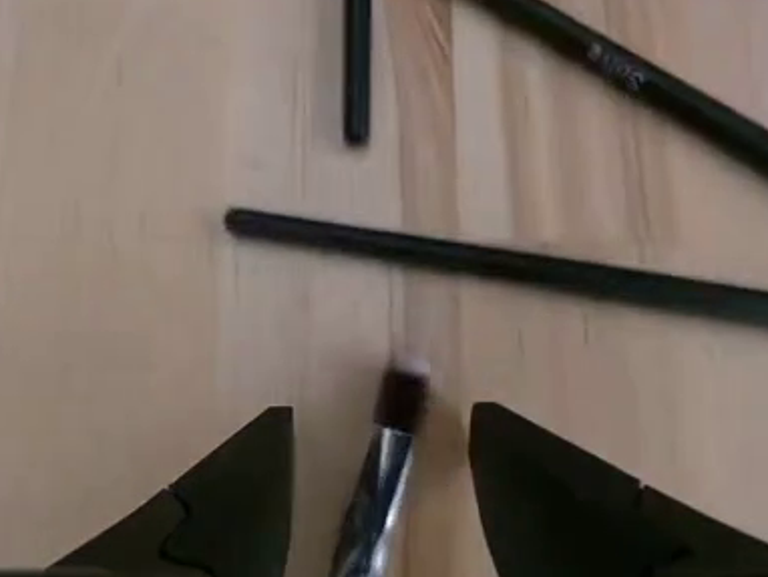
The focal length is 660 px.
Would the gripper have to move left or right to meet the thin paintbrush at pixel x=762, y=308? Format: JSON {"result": "right"}
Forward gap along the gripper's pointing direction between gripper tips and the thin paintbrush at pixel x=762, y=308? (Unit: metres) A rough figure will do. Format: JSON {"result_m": 0.01}
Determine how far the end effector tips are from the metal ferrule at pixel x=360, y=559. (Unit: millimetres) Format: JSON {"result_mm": 22}
